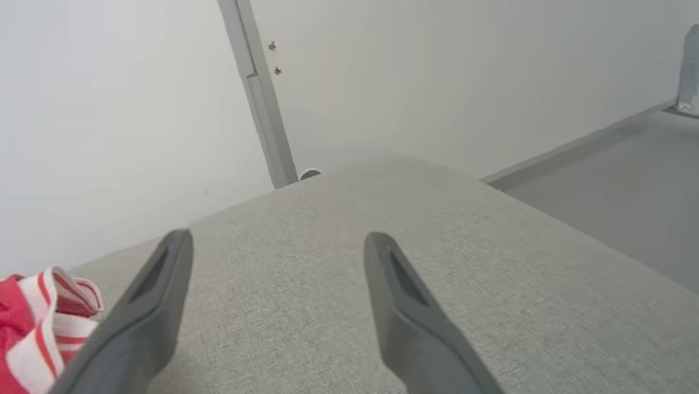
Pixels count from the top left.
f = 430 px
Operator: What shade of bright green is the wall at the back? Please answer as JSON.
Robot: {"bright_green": false, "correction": "The wall at the back is white or pale grey, not green."}
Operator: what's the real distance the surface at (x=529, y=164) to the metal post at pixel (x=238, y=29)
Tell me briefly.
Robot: Roughly 25.7 inches in a straight line.
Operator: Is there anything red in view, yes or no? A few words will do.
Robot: Yes, at the lower left.
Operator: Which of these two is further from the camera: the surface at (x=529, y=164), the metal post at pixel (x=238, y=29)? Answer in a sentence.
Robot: The surface at (x=529, y=164) is deeper.
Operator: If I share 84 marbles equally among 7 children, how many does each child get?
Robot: Each child gets 12 marbles.
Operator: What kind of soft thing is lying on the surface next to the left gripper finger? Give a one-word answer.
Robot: Cloth
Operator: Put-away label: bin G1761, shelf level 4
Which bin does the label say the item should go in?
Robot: The label says it should go in bin G1761.
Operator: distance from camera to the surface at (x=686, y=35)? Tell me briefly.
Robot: About 40.5 inches.
